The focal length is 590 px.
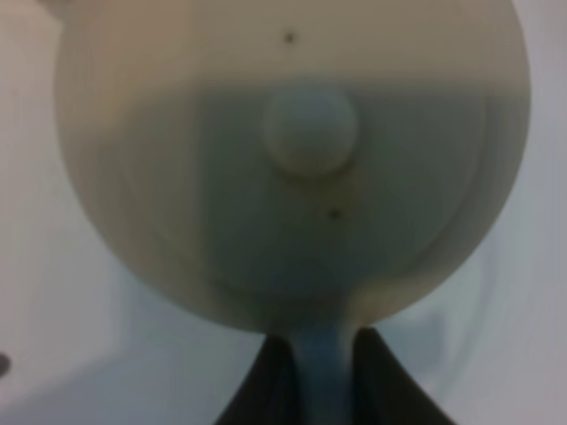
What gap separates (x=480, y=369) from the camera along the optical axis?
0.869 feet

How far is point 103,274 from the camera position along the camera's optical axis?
6.44 inches

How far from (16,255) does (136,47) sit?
60 mm

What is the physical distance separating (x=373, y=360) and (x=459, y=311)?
0.168m

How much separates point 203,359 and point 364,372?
0.096 metres

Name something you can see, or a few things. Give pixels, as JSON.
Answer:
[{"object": "teapot lid", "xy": [311, 129]}, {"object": "handle", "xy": [324, 384]}]

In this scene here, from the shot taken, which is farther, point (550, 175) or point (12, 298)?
point (550, 175)

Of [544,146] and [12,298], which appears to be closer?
[12,298]

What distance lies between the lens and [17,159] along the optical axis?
0.150 meters

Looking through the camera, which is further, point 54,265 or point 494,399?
point 494,399

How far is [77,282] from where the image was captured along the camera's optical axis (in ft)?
0.525

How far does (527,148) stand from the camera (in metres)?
0.276

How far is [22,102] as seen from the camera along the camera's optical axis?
5.90 inches

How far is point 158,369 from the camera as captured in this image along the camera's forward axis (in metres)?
0.175

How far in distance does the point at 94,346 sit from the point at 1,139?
0.195 feet

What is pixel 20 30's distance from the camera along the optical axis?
5.86 inches

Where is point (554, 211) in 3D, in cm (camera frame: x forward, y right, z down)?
(29.2, 13.3, 0.0)

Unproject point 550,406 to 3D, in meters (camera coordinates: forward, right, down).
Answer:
(0.301, 0.135, 0.098)
